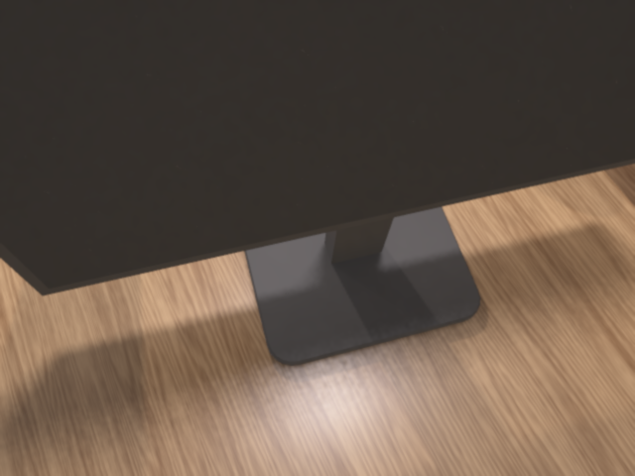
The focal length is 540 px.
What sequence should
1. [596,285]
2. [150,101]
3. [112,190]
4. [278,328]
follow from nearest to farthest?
[150,101], [112,190], [278,328], [596,285]

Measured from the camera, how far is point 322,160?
1.204 feet

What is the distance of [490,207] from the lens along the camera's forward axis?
1.990ft

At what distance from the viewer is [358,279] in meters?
0.548

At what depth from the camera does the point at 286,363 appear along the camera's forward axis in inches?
19.98

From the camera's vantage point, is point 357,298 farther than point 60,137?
Yes

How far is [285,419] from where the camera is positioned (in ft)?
1.613

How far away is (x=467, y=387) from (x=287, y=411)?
17.2 centimetres

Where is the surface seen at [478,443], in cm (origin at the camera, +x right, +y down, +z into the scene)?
(14.6, 18.6, 49.0)

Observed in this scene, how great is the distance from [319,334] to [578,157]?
281 mm

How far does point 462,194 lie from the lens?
47.3cm

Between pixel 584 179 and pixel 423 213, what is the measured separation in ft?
0.673

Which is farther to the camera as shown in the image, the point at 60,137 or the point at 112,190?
the point at 112,190

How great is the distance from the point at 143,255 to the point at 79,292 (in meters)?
0.166

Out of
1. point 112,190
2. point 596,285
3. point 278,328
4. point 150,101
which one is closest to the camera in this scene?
point 150,101

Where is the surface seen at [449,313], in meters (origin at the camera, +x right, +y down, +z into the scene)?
(0.131, 0.075, 0.535)

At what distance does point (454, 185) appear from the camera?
0.454 meters

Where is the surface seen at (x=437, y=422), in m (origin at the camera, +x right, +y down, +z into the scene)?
(0.109, 0.169, 0.497)

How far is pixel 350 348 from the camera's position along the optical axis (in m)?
0.516

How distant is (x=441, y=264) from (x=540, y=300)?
0.108 metres

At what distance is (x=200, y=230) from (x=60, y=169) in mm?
121

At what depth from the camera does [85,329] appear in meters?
0.521
